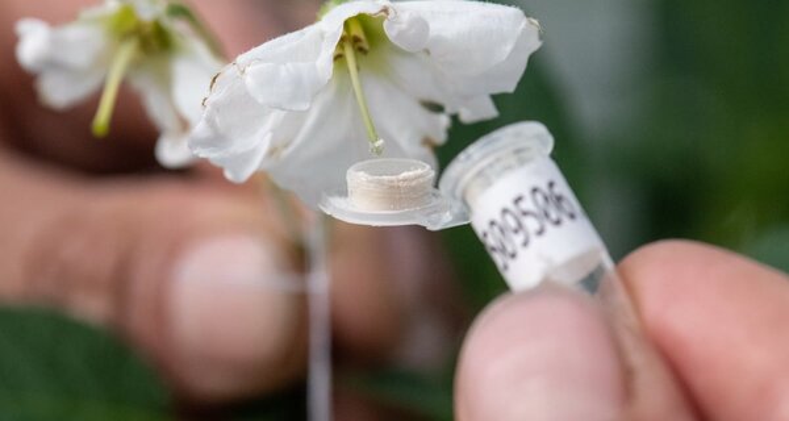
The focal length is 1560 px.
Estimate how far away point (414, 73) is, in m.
0.187
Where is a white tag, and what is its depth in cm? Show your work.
Position in the image: (535, 228)
Edge pixels: (495, 183), (583, 276)
Span in the image = √((583 - 495)² + (276 - 183)²) = 128 px
Actual span ≈ 1.5 cm
Distance from the camera = focal length × actual span / span in the image = 1560 × 1.5 / 128 = 18.3 cm
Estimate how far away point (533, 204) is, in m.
0.175
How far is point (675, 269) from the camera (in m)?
0.179
